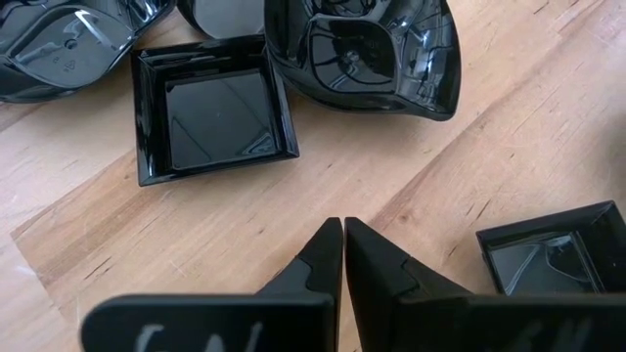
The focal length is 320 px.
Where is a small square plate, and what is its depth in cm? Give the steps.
Pixel: (213, 117)
Endpoints: (136, 119), (285, 91)
Apparent size = sqrt((285 - 136)^2 + (119 - 91)^2) = 152 px
Actual size: about 6.3 cm
Distance from the camera = focal length * actual size / apparent size = 320 * 6.3 / 152 = 13.3 cm
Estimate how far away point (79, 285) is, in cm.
12.3
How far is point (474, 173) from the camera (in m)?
0.147
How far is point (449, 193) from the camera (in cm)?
14.4
